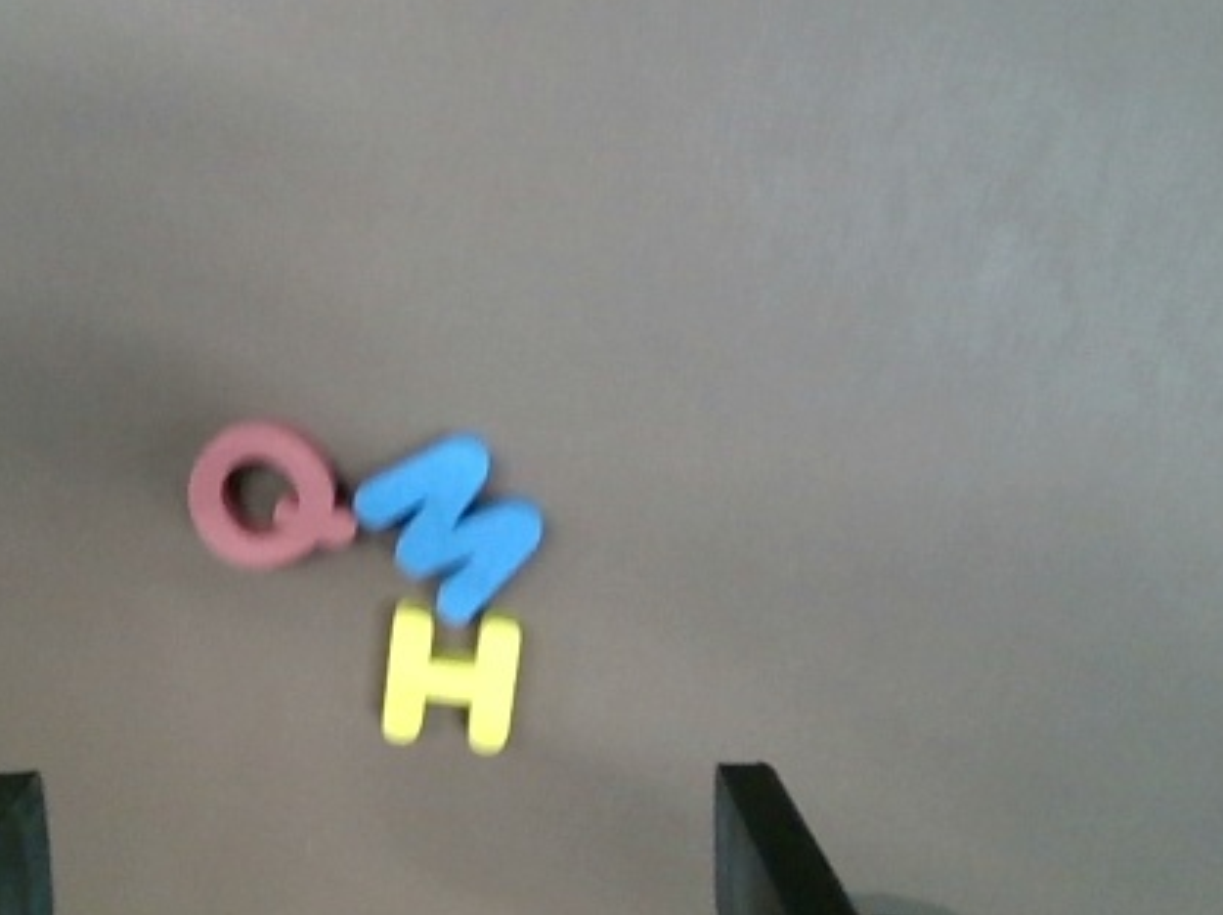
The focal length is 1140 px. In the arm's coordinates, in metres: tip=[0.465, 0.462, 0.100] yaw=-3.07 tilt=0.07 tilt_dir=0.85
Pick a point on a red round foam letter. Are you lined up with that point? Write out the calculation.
Red round foam letter: at (312, 523)
Going straight down, the gripper lands at: (428, 564)
Offset right in the picture: about -0.025 m
Offset up in the picture: about 0.011 m
Picture right, in the arm's axes = (cos(yaw), sin(yaw)) = (cos(-3.07), sin(-3.07)) = (-0.997, -0.072)
Picture up, in the arm's axes = (-sin(yaw), cos(yaw)) = (0.072, -0.997)
Move = offset right * picture right + offset up * picture up = -0.025 * (-0.997, -0.072) + 0.011 * (0.072, -0.997) = (0.026, -0.009) m
New position = tip + move = (0.465, 0.462) + (0.026, -0.009) = (0.491, 0.453) m
Length of the move = sqrt(0.026^2 + (-0.009)^2) = 0.028 m
Lined up (within 0.02 m)? 0.028 >= 0.02, so no
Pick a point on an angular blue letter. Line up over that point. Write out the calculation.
Angular blue letter: at (482, 546)
Going straight down, the gripper lands at: (428, 564)
Offset right in the picture: about 0.012 m
Offset up in the picture: about 0.004 m
Picture right, in the arm's axes = (cos(yaw), sin(yaw)) = (cos(-3.07), sin(-3.07)) = (-0.997, -0.072)
Picture up, in the arm's axes = (-sin(yaw), cos(yaw)) = (0.072, -0.997)
Move = offset right * picture right + offset up * picture up = 0.012 * (-0.997, -0.072) + 0.004 * (0.072, -0.997) = (-0.012, -0.005) m
New position = tip + move = (0.465, 0.462) + (-0.012, -0.005) = (0.453, 0.457) m
Length of the move = sqrt((-0.012)^2 + (-0.005)^2) = 0.013 m
Lined up before moving (within 0.02 m)? 0.013 < 0.02, so yes
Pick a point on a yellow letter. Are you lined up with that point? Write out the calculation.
Yellow letter: at (482, 684)
Going straight down, the gripper lands at: (428, 564)
Offset right in the picture: about 0.012 m
Offset up in the picture: about -0.029 m
Picture right, in the arm's axes = (cos(yaw), sin(yaw)) = (cos(-3.07), sin(-3.07)) = (-0.997, -0.072)
Picture up, in the arm's axes = (-sin(yaw), cos(yaw)) = (0.072, -0.997)
Move = offset right * picture right + offset up * picture up = 0.012 * (-0.997, -0.072) + (-0.029) * (0.072, -0.997) = (-0.014, 0.028) m
New position = tip + move = (0.465, 0.462) + (-0.014, 0.028) = (0.451, 0.490) m
Length of the move = sqrt((-0.014)^2 + 0.028^2) = 0.031 m
Lined up (within 0.02 m)? 0.031 >= 0.02, so no
